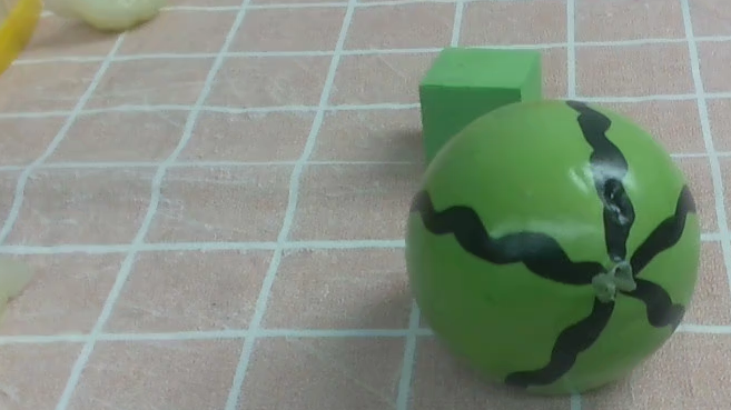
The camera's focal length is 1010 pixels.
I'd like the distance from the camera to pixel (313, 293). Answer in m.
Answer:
0.319
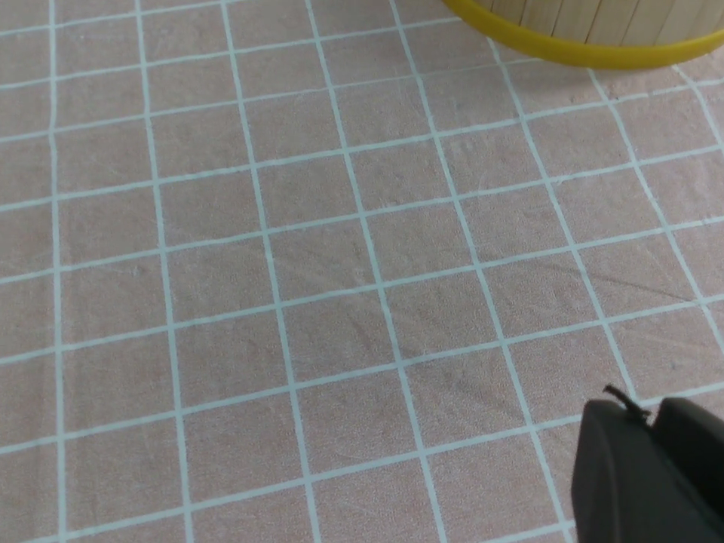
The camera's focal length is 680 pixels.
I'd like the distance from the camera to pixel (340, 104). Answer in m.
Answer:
0.363
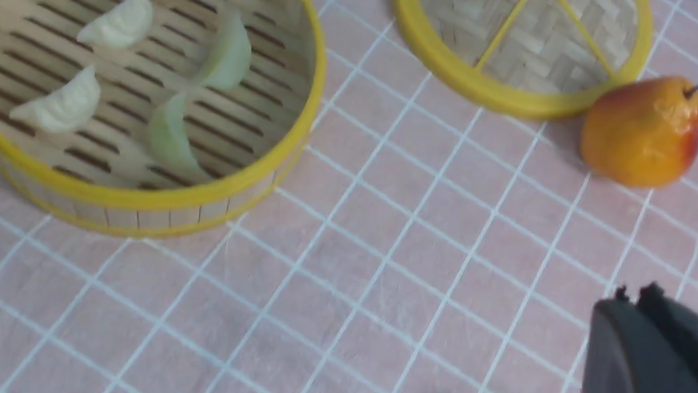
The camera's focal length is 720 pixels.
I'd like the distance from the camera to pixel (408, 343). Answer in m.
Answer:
0.476
